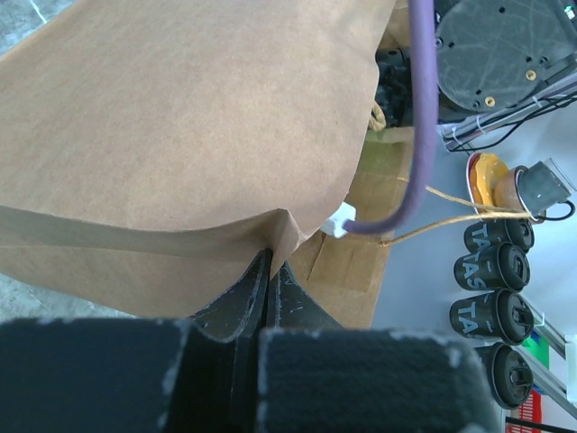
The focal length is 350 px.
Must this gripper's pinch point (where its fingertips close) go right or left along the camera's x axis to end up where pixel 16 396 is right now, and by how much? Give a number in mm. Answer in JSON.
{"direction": "left", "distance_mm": 17}

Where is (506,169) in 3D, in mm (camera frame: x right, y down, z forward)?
(516, -117, 824)

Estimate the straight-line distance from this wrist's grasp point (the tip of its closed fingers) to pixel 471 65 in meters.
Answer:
0.133

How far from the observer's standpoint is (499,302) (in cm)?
55.9

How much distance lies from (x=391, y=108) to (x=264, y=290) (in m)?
0.191

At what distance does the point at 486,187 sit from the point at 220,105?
0.742 metres

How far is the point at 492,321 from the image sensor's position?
54.6cm

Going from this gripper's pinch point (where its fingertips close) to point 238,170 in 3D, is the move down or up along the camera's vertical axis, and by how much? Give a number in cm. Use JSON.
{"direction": "up", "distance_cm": 4.0}

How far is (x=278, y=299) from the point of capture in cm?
9.4

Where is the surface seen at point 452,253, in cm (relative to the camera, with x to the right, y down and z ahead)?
(32.0, 6.8, 68.3)

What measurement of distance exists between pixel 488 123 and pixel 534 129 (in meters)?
0.201

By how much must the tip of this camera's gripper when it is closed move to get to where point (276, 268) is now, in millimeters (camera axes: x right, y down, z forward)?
(2, 0, -25)

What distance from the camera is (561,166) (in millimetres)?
826

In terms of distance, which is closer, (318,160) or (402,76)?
(318,160)

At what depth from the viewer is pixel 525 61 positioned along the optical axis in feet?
0.536

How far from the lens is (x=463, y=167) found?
2.591ft

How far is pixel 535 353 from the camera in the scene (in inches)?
29.19

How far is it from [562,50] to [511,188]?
0.661 m

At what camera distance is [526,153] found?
86.4cm

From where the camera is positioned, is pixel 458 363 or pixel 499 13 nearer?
pixel 458 363

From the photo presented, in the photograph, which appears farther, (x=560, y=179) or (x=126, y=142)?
(x=560, y=179)

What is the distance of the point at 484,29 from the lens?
164 mm

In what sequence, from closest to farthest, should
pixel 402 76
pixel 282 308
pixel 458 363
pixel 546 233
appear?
1. pixel 458 363
2. pixel 282 308
3. pixel 402 76
4. pixel 546 233

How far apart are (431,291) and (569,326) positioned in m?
0.514

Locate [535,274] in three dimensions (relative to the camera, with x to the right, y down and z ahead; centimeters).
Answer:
(62.8, 14.1, 88.1)

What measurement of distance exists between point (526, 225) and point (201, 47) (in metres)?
0.697

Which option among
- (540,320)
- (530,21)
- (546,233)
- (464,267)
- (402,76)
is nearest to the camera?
(530,21)
